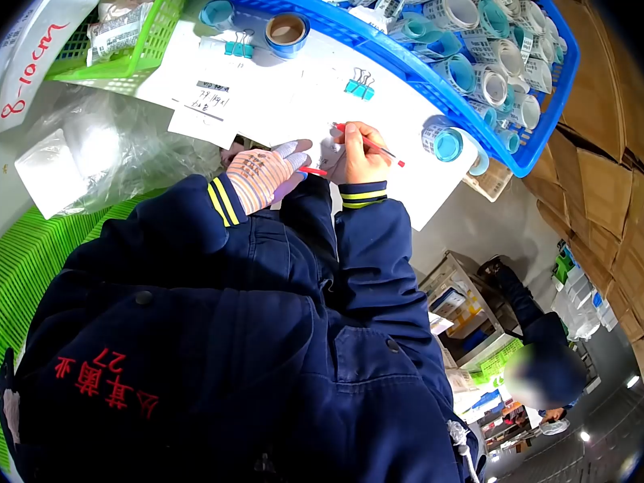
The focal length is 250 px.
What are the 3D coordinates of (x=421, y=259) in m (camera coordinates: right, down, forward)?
(0.688, 0.114, 1.602)

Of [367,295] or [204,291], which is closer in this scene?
[204,291]

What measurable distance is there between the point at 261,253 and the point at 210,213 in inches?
3.91

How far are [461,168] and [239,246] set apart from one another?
42.5 cm

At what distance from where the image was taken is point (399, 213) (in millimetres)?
322

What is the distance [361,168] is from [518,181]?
1606 millimetres

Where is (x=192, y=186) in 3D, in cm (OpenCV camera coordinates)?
(-14.4, -6.4, 24.6)

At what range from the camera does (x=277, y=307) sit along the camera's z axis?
0.182 meters

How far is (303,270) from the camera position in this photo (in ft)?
1.173

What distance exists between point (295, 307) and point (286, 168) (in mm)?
188

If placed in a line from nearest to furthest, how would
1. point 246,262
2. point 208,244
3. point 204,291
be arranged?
point 204,291 < point 208,244 < point 246,262

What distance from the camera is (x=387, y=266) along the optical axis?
31.1cm

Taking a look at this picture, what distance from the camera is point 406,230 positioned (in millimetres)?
333

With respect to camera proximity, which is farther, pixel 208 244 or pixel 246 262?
pixel 246 262

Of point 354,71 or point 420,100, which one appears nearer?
point 354,71

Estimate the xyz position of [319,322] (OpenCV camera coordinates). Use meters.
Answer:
(-0.001, 0.063, 0.185)

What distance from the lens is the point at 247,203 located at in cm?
30.1

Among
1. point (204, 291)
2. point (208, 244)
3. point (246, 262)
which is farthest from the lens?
point (246, 262)

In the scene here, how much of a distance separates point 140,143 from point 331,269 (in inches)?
31.32

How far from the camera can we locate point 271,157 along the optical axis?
0.299 m

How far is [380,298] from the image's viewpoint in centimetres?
32.7

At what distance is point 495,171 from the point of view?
76.7 centimetres

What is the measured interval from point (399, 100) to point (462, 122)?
0.122 metres
